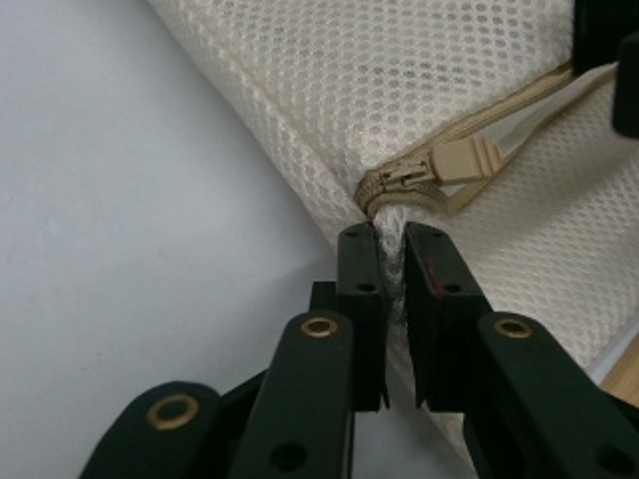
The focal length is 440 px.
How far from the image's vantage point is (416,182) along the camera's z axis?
97 millimetres

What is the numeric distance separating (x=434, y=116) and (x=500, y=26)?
3.6cm

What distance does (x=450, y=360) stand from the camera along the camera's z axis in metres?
0.074

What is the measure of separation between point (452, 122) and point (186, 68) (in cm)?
10.6

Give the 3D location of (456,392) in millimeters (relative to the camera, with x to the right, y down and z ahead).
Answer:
(24, 27, 75)

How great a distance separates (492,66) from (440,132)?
0.083ft

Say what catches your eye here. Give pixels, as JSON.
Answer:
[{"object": "cream mesh zip bag", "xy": [484, 120]}]

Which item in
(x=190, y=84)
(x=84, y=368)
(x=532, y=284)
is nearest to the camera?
(x=84, y=368)

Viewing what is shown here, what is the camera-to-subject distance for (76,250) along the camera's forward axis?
0.115 m

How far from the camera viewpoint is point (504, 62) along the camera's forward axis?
11.0 cm

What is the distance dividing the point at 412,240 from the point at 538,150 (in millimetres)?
94

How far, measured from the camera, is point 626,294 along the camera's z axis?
12.9 centimetres

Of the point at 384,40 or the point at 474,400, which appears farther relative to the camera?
the point at 384,40

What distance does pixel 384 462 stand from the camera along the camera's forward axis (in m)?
0.098

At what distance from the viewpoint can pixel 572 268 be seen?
129mm

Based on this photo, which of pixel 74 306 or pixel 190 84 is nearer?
pixel 74 306

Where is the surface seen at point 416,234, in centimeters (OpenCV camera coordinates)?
(2.1, -0.1, 9.4)

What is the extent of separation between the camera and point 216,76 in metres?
0.134
